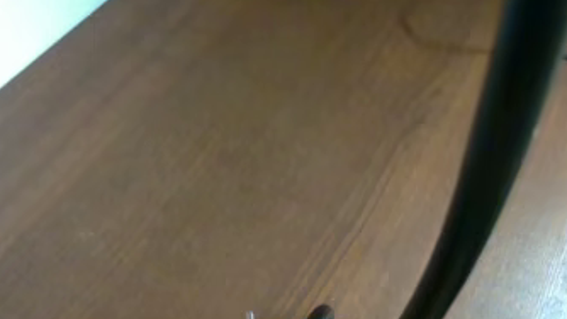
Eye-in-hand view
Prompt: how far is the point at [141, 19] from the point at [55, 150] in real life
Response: ~210mm

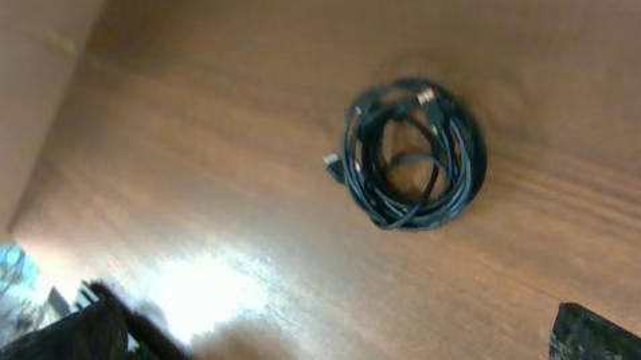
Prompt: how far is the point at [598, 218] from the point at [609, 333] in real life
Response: ~284mm

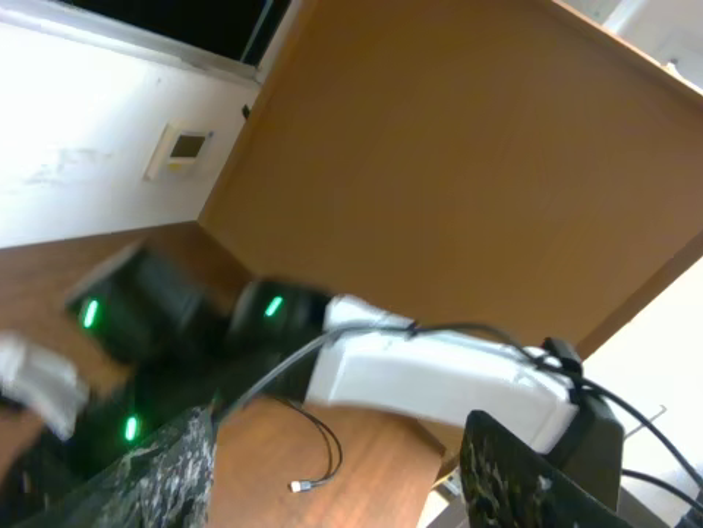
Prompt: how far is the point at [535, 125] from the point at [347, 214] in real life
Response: ~406mm

